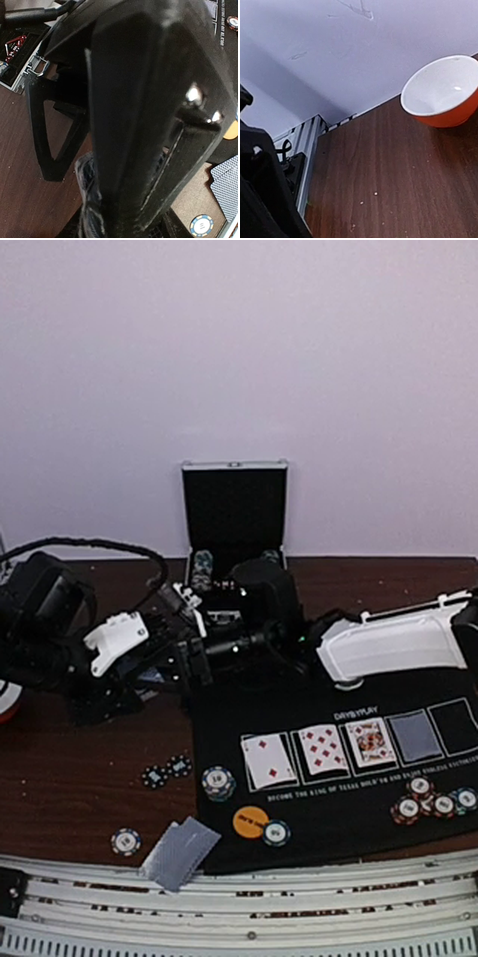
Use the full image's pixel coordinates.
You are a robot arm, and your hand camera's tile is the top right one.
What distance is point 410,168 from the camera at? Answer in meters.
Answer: 0.352 m
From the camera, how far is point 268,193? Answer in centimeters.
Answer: 11.5 cm
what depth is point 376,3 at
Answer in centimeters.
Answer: 47.0 cm
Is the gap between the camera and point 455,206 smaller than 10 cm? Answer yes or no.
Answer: no
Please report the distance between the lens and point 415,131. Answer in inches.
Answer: 15.8 in
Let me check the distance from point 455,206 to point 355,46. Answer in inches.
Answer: 13.9 in
